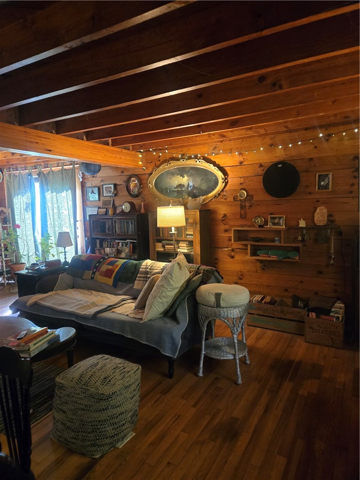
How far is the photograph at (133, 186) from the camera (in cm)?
484.6
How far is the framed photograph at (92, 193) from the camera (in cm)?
503.0
